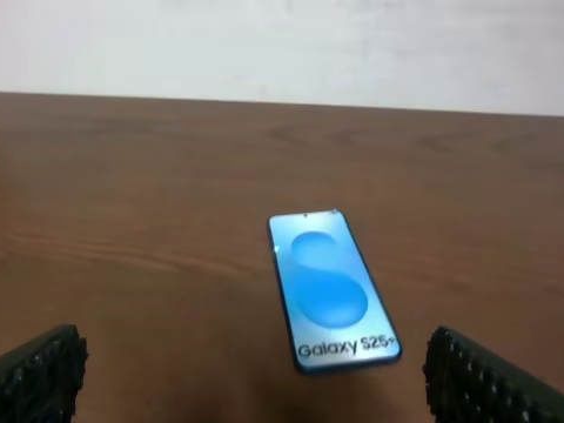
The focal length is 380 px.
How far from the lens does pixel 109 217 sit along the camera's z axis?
368mm

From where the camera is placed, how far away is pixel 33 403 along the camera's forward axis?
7.4 centimetres

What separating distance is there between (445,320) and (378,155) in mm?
235

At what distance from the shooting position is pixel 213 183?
418 mm

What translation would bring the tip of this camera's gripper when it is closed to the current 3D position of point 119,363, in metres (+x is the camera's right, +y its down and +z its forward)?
(-0.105, 0.070, 0.159)

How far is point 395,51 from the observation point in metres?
0.533

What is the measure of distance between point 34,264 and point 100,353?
4.62 inches

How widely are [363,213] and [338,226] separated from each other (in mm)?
43

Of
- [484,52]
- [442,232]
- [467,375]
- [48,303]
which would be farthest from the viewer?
[484,52]

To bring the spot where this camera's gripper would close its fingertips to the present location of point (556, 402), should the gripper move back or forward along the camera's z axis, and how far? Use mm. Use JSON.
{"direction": "back", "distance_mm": 33}

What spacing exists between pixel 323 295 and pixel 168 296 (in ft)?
0.401

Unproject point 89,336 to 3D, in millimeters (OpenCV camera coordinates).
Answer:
(-140, 91, 268)

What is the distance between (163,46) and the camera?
540 mm

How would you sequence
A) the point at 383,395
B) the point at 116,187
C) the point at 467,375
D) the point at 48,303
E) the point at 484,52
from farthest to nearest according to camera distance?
the point at 484,52 > the point at 116,187 > the point at 48,303 > the point at 383,395 > the point at 467,375

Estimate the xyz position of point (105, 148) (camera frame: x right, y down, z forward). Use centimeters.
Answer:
(-22.4, -7.9, 46.8)

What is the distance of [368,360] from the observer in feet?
0.846

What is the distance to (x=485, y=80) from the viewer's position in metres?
0.554

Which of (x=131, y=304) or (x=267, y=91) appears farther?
(x=267, y=91)

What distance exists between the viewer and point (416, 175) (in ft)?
1.456

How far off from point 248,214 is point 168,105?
0.286m

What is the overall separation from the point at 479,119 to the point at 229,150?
0.364m

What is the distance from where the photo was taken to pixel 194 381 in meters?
0.247

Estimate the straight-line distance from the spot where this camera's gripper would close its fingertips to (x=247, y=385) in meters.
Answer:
0.173

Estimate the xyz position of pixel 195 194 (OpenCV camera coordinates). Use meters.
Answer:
(-0.092, -0.018, 0.402)

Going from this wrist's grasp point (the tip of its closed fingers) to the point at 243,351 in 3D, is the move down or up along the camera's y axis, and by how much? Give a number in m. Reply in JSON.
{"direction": "down", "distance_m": 0.065}

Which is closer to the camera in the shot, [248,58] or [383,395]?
[383,395]
